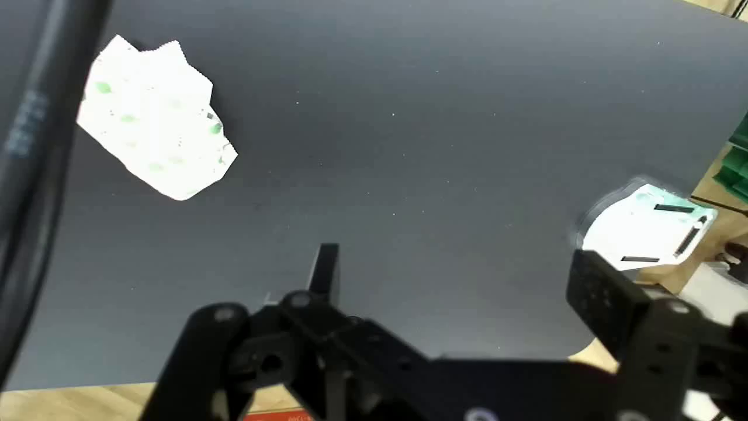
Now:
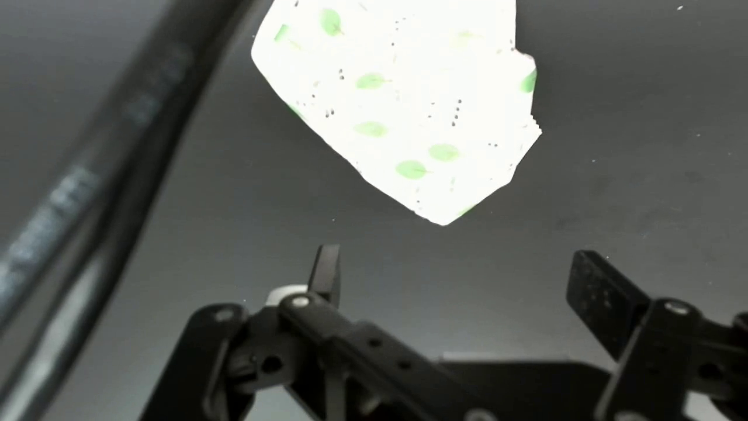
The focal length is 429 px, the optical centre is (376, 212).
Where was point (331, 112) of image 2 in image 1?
[104, 132]
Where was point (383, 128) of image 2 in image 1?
[137, 143]
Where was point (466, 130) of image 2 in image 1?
[185, 149]
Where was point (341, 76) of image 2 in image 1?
[111, 113]
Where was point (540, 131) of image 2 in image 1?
[236, 153]
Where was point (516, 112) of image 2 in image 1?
[211, 143]
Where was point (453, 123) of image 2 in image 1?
[179, 144]
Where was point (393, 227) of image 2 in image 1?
[153, 202]
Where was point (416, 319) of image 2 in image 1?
[174, 264]
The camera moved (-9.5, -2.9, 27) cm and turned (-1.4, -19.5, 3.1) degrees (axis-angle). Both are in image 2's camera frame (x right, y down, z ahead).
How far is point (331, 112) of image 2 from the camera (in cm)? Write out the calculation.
Same point in image 1: (104, 132)
Lens distortion: small
With the camera's turn undone = (104, 132) rotated by (1.4, 19.5, -3.1) degrees = (274, 142)
Parallax in x = 274 - 331 = -57 px
Pixels from centre = 274 - 376 = -102 px
Depth = (focal length × move right - pixels from centre × move ahead) / parallax = (429 × (-9.5) - (-102) × 27) / (-57) = (-4075.5 - (-2754)) / (-57) = -1321.5 / (-57) = 23.2 cm
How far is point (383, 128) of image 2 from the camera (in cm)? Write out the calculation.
Same point in image 1: (137, 143)
Lens distortion: small
With the camera's turn undone = (137, 143) rotated by (1.4, 19.5, -3.1) degrees = (300, 149)
Parallax in x = 300 - 383 = -83 px
Pixels from centre = 300 - 376 = -76 px
Depth = (focal length × move right - pixels from centre × move ahead) / parallax = (429 × (-9.5) - (-76) × 27) / (-83) = (-4075.5 - (-2052)) / (-83) = -2023.5 / (-83) = 24.4 cm
